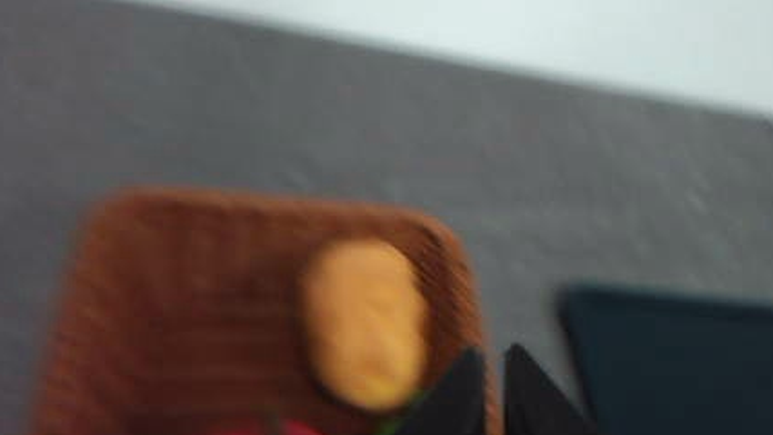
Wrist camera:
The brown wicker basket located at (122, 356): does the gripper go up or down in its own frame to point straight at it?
down

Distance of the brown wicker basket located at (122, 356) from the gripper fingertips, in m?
0.324

